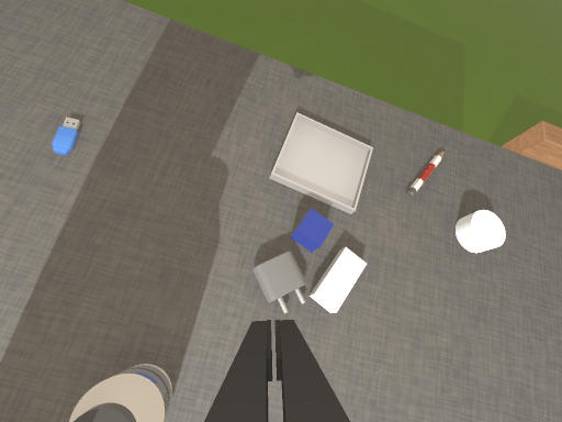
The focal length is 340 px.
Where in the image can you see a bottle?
(127, 397)

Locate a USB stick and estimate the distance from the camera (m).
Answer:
(66, 136), 0.322 m

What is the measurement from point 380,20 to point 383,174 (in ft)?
6.307

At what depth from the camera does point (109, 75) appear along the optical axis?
365 millimetres

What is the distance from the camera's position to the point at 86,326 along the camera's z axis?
0.281 metres

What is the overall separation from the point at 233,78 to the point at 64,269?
268mm

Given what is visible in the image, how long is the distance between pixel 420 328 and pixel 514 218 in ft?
0.671

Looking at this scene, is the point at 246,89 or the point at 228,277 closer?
the point at 228,277

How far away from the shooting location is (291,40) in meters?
1.738

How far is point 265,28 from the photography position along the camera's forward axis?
172.3 centimetres

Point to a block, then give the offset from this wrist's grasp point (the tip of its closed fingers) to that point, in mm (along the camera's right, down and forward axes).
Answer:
(338, 280), offset (59, 21, 197)

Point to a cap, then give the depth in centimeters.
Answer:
(480, 231), 37.9 centimeters

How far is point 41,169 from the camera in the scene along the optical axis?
31.5 centimetres

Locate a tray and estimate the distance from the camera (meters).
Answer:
(323, 164), 0.387 meters

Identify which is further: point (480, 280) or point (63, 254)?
point (480, 280)

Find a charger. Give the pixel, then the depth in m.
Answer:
(280, 278), 0.315 m

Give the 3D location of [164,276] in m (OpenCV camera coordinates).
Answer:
(-0.106, 0.059, 0.309)

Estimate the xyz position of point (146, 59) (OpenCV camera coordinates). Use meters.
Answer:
(-0.151, -0.170, 0.383)

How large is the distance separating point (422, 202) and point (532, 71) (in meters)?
2.387

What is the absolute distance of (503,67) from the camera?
2.074 meters

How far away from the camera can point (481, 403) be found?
1.111ft

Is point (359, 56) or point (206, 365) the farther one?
point (359, 56)

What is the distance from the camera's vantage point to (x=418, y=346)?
34.4 centimetres
